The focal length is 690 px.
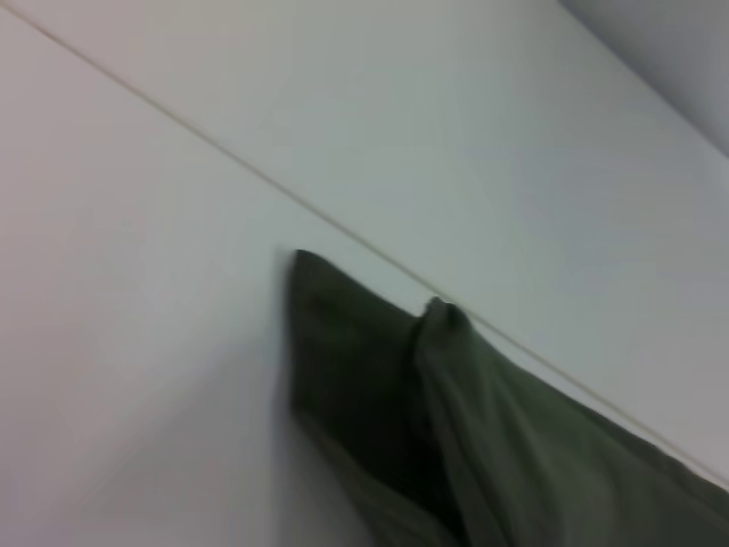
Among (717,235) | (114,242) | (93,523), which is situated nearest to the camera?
(93,523)

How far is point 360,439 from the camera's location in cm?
26.7

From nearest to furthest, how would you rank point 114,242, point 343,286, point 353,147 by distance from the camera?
point 114,242
point 343,286
point 353,147

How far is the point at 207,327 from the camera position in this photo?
0.255 meters

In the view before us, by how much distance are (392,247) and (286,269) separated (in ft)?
0.247

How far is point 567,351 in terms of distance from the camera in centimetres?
40.1

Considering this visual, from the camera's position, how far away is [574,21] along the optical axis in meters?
0.795

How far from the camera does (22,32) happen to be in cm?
27.6

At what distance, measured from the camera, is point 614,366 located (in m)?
0.424

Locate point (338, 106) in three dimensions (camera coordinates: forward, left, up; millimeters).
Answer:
(394, 10, 97)

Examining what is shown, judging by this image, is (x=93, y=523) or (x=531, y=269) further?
(x=531, y=269)

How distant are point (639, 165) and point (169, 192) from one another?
1.692 feet

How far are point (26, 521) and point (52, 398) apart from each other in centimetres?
3.6

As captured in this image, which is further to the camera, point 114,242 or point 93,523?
point 114,242

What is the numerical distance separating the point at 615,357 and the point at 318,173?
0.727ft

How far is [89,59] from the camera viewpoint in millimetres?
291

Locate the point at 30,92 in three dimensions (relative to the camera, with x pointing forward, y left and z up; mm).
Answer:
(263, 122, 69)

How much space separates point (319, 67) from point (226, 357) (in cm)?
21.4

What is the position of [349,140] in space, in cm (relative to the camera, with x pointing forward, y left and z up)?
(38.2, 0.4, 7.6)

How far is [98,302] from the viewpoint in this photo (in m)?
0.233

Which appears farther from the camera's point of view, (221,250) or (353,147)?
(353,147)

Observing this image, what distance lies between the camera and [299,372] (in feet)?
0.884

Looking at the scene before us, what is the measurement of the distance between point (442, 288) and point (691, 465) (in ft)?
0.643
